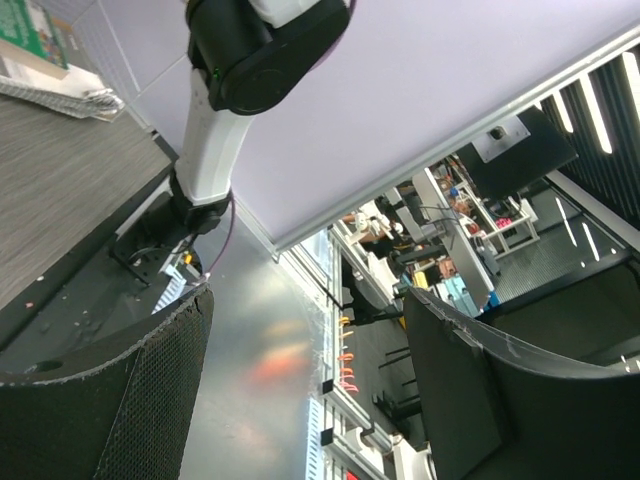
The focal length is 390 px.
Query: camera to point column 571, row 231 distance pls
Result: 5.01 m
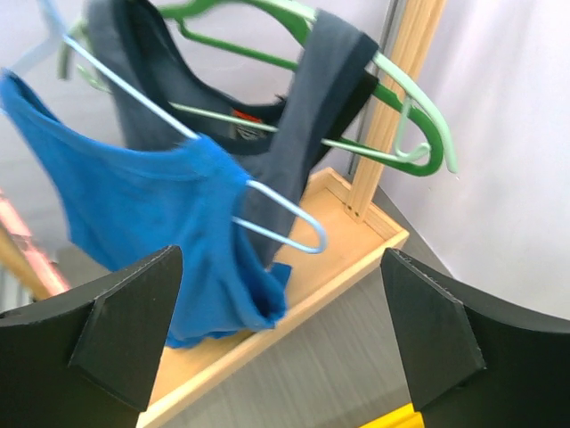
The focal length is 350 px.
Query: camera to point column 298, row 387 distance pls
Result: 0.53 m
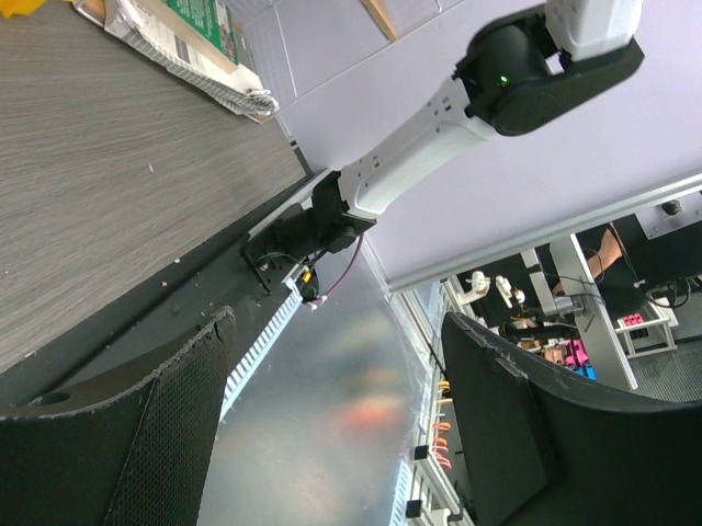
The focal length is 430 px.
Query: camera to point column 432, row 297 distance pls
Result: 1.26 m
